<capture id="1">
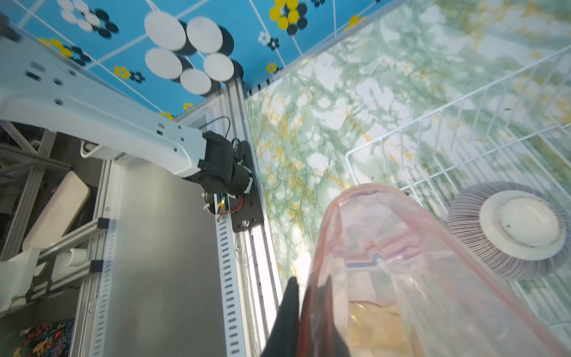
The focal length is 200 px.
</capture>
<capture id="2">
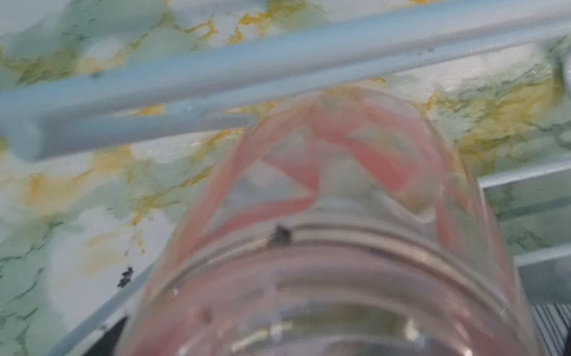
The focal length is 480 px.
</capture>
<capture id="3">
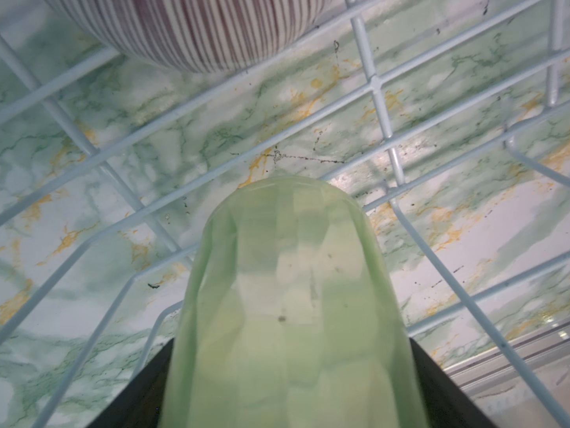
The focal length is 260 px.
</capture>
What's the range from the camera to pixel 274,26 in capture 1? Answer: 49.9 cm
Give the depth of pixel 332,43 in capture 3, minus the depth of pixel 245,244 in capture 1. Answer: -29.4 cm
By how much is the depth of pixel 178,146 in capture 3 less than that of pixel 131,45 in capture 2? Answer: 4.4 cm
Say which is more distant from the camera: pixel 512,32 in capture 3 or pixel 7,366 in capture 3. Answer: Pixel 7,366 in capture 3
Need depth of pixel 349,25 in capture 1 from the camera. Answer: 54.8 cm
